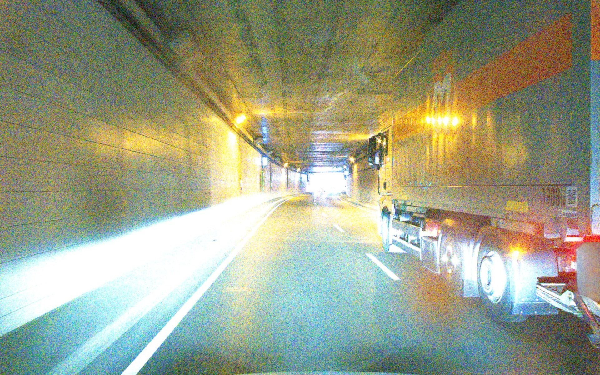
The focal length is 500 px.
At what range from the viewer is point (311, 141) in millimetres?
37108

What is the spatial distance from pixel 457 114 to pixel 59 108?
16.5 ft

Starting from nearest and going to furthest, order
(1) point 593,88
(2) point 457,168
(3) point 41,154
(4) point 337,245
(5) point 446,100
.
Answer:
(1) point 593,88 → (3) point 41,154 → (2) point 457,168 → (5) point 446,100 → (4) point 337,245

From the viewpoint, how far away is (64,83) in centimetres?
558

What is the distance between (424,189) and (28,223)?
6.09 m

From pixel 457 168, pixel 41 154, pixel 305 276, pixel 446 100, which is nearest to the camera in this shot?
pixel 41 154

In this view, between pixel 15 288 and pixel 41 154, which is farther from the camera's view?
pixel 41 154

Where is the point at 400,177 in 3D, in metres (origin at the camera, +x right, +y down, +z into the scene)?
(1.98, -0.14, 10.47)

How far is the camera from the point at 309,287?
7685mm

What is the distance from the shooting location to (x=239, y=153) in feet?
78.1

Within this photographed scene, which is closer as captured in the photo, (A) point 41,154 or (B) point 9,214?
(B) point 9,214

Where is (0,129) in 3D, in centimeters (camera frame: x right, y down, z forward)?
(-263, -45, 435)

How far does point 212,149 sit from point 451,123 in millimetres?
10016

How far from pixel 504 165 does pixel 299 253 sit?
21.9 ft

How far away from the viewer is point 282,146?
4135 centimetres

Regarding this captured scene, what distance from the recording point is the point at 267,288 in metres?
7.53

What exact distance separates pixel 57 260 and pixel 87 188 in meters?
1.08

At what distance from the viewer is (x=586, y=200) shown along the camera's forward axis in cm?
400

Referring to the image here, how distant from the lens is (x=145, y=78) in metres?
8.76

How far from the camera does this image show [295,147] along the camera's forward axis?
137ft

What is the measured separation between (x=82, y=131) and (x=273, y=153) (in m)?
39.7

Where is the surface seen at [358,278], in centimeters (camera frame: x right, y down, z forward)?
(90, 151, 845)

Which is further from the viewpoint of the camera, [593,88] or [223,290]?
[223,290]
